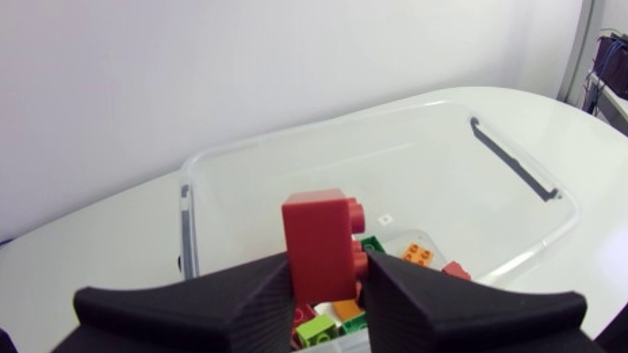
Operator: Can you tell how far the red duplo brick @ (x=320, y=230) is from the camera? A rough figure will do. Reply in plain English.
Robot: Roughly 4in from the viewpoint.
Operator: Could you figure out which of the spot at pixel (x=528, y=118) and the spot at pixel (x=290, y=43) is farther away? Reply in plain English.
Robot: I think the spot at pixel (x=528, y=118).
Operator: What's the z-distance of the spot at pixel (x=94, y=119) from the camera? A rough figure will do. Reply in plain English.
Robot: 16in, roughly.
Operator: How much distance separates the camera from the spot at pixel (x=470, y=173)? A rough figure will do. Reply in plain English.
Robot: Roughly 12in.
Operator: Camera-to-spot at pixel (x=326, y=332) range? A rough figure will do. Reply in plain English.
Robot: Maybe 10in.
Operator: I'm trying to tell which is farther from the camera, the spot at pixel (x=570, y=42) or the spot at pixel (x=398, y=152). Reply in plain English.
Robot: The spot at pixel (x=570, y=42) lies farther out.
